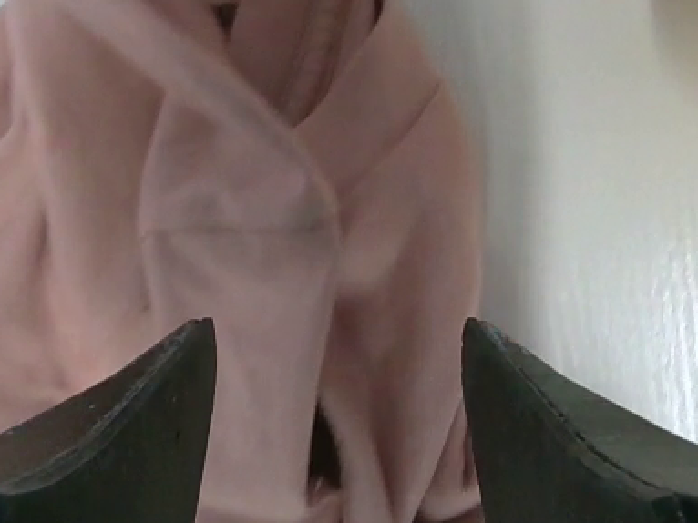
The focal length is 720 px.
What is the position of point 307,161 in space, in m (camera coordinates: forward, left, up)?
(0.163, 0.010, 0.023)

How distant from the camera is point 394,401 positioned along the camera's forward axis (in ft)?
0.551

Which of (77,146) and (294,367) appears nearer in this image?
(294,367)

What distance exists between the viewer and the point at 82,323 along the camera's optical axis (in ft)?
0.620

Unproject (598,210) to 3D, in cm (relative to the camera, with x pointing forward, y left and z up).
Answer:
(19.0, -6.6, 1.4)

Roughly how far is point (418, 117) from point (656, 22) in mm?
68

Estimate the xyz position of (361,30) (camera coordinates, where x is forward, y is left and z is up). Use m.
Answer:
(0.182, -0.003, 0.060)

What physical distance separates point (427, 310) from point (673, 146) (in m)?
0.078

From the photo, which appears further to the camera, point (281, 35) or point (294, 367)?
point (281, 35)

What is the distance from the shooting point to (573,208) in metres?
0.192

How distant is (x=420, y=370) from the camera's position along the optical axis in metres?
0.170

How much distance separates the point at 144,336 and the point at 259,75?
0.243ft

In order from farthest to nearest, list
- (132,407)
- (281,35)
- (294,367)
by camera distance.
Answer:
1. (281,35)
2. (294,367)
3. (132,407)

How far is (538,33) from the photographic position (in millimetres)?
191

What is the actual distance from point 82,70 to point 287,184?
0.069m

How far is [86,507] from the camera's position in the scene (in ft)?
0.249

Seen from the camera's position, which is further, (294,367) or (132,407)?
(294,367)

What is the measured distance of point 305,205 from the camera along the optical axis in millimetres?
160

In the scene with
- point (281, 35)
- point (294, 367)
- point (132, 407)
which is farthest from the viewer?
point (281, 35)

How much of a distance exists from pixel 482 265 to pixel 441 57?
59 mm

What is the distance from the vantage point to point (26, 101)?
0.187 meters

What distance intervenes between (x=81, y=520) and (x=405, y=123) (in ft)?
0.411

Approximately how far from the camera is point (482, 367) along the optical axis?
5.06 inches
